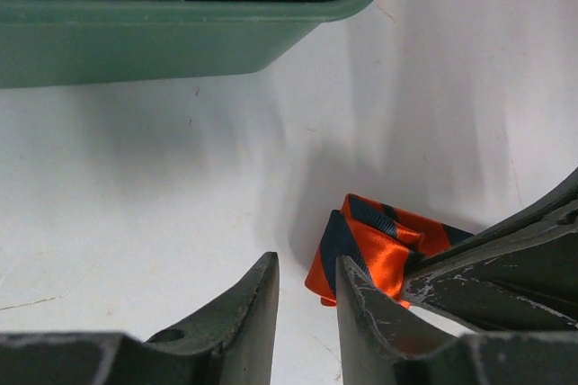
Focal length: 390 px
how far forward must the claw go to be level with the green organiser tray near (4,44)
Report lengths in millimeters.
16 millimeters
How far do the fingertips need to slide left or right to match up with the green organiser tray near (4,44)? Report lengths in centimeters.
left: 7.7 centimeters
